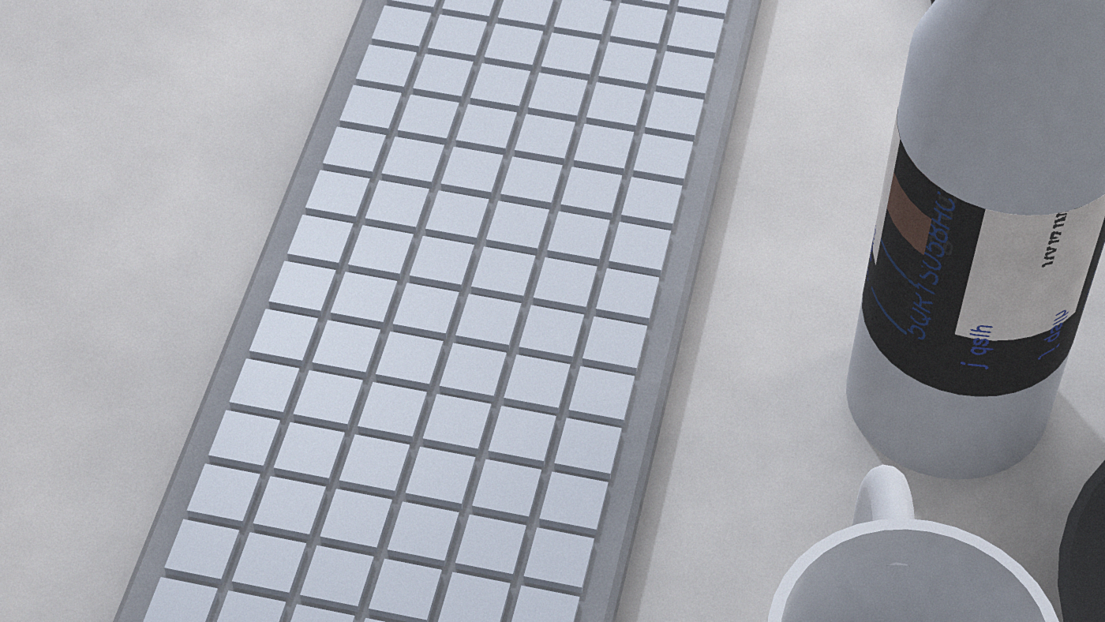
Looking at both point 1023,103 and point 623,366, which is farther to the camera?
point 623,366

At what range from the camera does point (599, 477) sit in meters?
0.62

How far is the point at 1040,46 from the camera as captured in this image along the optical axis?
513 millimetres

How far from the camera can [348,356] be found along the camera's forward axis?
0.64m

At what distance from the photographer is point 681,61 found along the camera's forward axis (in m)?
0.72

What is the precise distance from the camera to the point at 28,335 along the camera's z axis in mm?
664

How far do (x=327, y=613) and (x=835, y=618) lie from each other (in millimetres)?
138

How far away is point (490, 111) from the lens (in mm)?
701

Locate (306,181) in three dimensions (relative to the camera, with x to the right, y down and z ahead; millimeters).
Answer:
(-77, -40, 685)

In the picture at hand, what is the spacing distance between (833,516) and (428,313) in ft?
0.43

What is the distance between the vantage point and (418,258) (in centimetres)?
66.2

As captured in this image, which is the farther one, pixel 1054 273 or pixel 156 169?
pixel 156 169

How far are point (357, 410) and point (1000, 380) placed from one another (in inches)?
7.11

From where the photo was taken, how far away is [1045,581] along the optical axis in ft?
2.01

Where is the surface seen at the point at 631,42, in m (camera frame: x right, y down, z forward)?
(0.026, -0.088, 0.723)

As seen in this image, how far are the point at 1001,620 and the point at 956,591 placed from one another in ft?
0.04

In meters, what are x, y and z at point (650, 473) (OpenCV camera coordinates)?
(0.028, 0.047, 0.634)

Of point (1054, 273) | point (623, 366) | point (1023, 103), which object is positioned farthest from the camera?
point (623, 366)

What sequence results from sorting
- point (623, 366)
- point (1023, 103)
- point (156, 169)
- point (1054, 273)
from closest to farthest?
point (1023, 103)
point (1054, 273)
point (623, 366)
point (156, 169)

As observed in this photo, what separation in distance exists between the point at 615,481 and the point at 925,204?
12.2 cm

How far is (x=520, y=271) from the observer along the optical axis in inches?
25.96

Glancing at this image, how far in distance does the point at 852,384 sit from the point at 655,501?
68mm
